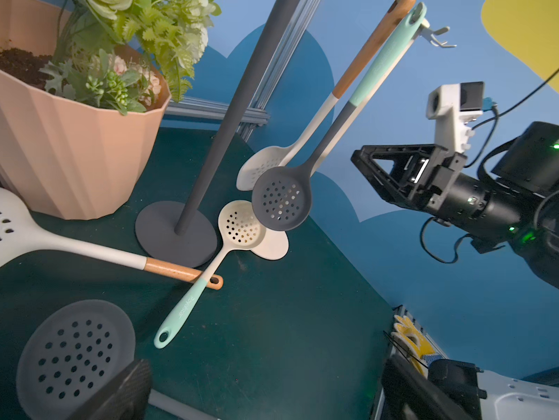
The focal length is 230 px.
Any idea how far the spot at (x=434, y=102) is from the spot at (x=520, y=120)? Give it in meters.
0.319

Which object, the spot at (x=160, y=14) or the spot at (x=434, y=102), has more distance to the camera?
spot at (x=434, y=102)

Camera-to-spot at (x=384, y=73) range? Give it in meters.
0.312

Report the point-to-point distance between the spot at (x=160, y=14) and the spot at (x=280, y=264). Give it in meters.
0.406

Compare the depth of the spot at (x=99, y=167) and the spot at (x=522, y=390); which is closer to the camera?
spot at (x=99, y=167)

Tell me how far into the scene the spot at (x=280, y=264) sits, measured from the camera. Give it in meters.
0.496

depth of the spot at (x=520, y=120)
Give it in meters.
0.491

